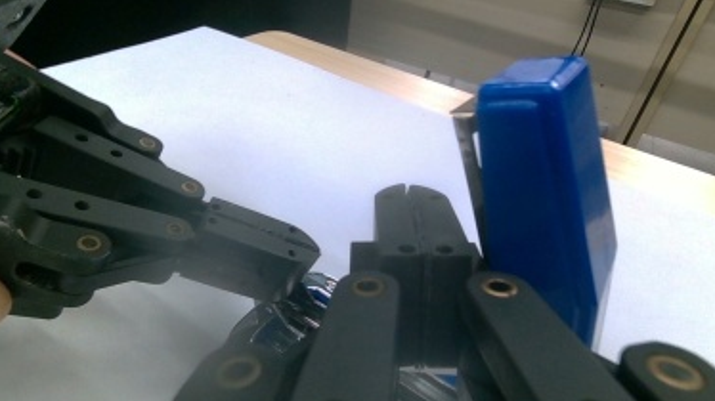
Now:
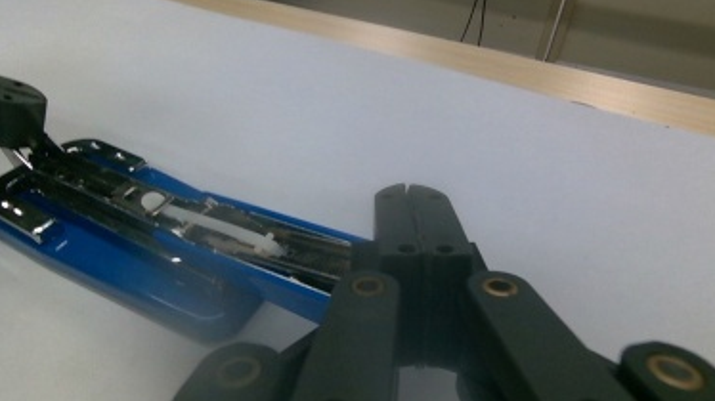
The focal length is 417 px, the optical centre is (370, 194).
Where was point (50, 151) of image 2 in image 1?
moved
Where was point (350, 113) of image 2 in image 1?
hidden
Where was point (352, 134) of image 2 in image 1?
hidden
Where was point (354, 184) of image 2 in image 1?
hidden
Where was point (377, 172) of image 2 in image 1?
hidden
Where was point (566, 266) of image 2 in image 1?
out of view
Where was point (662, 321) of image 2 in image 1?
out of view
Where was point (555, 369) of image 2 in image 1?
on the gripper
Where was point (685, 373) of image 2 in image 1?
on the gripper
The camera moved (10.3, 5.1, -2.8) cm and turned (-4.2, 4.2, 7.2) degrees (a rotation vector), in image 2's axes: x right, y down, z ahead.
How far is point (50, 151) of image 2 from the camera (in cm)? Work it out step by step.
Match in image 1: it moved, so can't triangulate
Depth ≈ 16.9 cm
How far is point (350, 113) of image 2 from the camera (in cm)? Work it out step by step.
Match in image 1: hidden, so can't triangulate
Depth ≈ 25.2 cm
